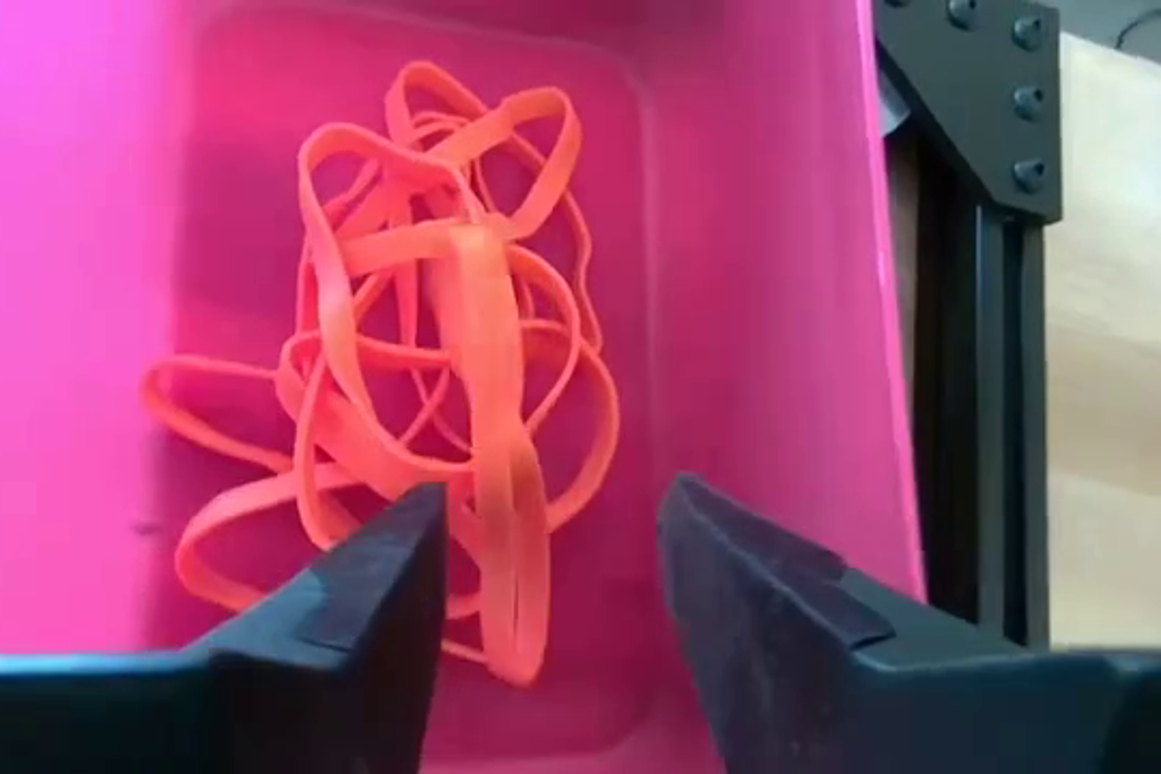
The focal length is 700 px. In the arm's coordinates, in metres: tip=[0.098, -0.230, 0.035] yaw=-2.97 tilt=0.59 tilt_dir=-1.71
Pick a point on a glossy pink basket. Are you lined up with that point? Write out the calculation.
Glossy pink basket: at (136, 106)
Going straight down, the gripper lands at: (550, 508)
Error right in the picture ≈ -0.081 m
Error up in the picture ≈ 0.084 m
Picture right, in the arm's axes = (cos(yaw), sin(yaw)) = (cos(-2.97), sin(-2.97)) = (-0.985, -0.171)
Picture up, in the arm's axes = (-sin(yaw), cos(yaw)) = (0.171, -0.985)
Move = error right × picture right + error up × picture up = -0.081 × (-0.985, -0.171) + 0.084 × (0.171, -0.985) = (0.094, -0.069) m
New position = tip + move = (0.098, -0.230) + (0.094, -0.069) = (0.192, -0.299) m
Length of the move = √(0.094² + (-0.069)²) = 0.117 m
Lined up (within 0.02 m)? 0.117 ≥ 0.02, so no
